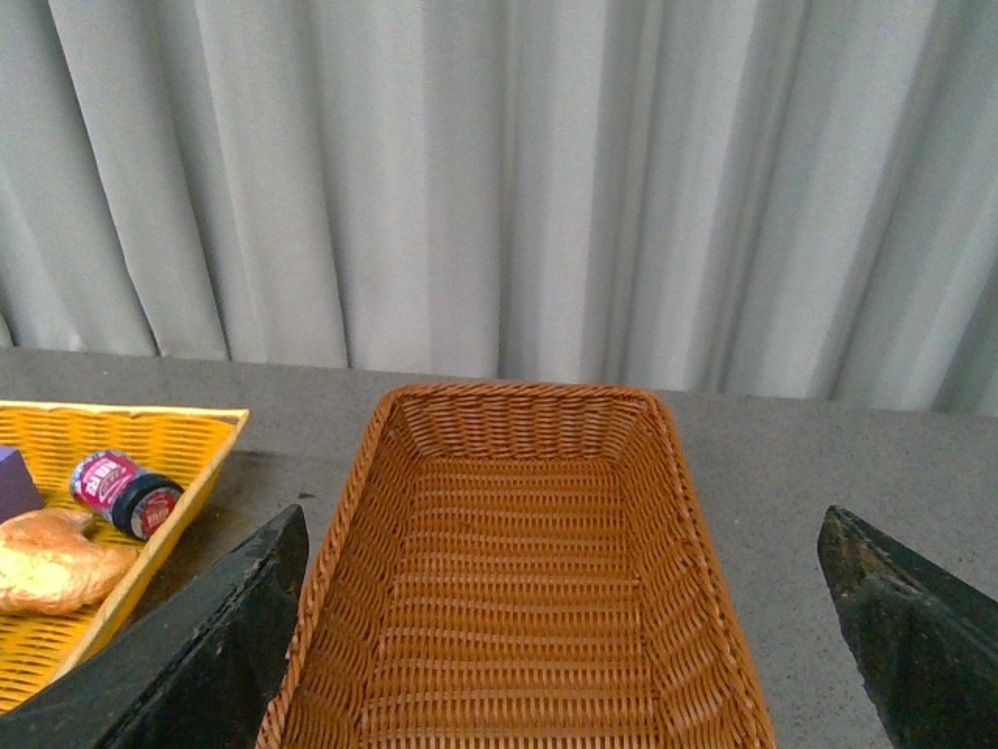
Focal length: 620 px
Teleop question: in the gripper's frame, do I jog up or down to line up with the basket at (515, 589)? down
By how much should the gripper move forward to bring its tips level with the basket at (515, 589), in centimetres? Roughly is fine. approx. 22 centimetres
